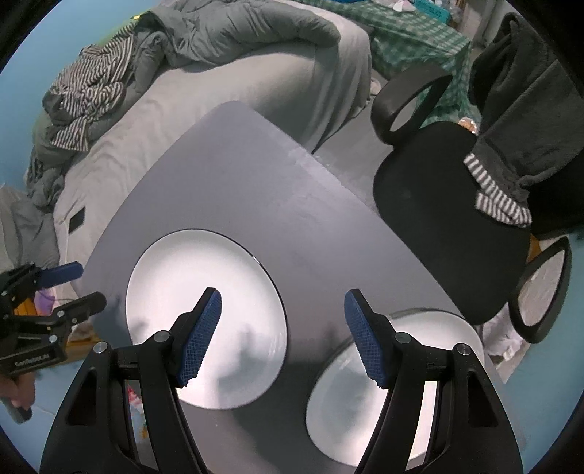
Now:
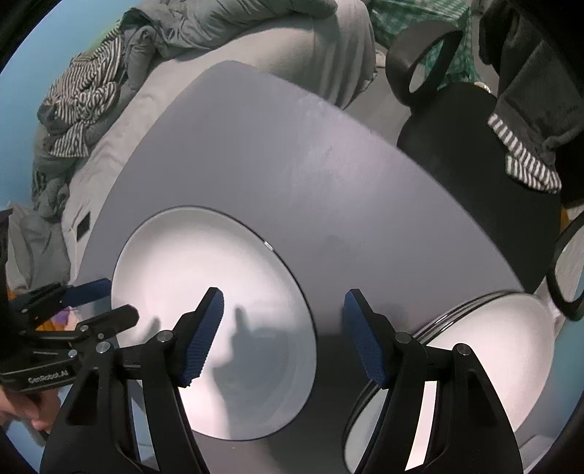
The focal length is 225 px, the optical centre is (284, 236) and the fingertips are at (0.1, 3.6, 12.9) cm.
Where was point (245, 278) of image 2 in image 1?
[235, 285]
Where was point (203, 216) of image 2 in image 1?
[203, 236]
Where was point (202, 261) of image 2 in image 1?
[201, 269]
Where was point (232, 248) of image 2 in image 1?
[226, 259]
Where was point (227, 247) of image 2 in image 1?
[221, 258]
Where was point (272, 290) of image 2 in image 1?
[256, 297]
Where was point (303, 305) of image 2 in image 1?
[280, 311]
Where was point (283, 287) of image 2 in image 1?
[265, 295]
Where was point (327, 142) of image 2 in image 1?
[308, 188]
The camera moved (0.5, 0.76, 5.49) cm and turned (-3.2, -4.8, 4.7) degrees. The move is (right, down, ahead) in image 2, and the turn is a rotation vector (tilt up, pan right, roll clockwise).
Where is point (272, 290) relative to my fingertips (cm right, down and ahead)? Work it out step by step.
In image 1: (256, 297)
Lens distortion: small
Without the rotation = (256, 297) rotated by (3.2, 4.8, -4.7) degrees = (280, 285)
Shift in x = 280 − 272 = 8 px, too small to triangulate
Estimated depth ≈ 13.5 cm
Right of the camera = (x − centre x) × depth / focal length = (272 − 284) × 13.5 / 225 = -0.7 cm
Down from the camera = (y − centre y) × depth / focal length = (290 − 236) × 13.5 / 225 = 3.2 cm
Offset = (right, down, depth) − fingertips = (-0.7, 3.2, 13.5) − (0.1, 3.6, 12.9) = (-0.8, -0.4, 0.6) cm
Between the fingers? maybe
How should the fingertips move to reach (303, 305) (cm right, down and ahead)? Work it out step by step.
In image 1: (280, 311)
Lens distortion: small
Without the rotation = (280, 311) rotated by (3.2, 4.8, -4.7) degrees = (304, 297)
Shift in y = 297 − 305 = -8 px, too small to triangulate
Estimated depth ≈ 11.4 cm
Right of the camera = (x − centre x) × depth / focal length = (303 − 284) × 11.4 / 225 = 1.0 cm
Down from the camera = (y − centre y) × depth / focal length = (305 − 236) × 11.4 / 225 = 3.5 cm
Offset = (right, down, depth) − fingertips = (1.0, 3.5, 11.4) − (0.1, 3.6, 12.9) = (0.9, -0.1, -1.5) cm
Between the fingers? yes
